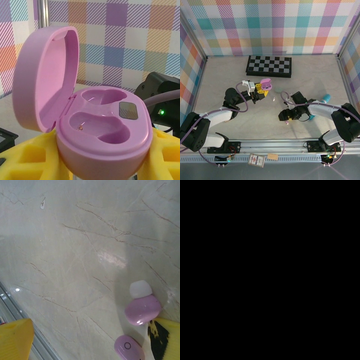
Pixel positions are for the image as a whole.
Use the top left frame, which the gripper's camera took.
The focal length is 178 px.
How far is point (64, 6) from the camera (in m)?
0.780
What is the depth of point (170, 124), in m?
0.244
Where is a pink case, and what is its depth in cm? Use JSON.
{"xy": [102, 136], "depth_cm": 6.6}
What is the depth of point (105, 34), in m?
0.758
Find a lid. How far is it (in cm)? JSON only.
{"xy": [45, 78], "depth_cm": 8.1}
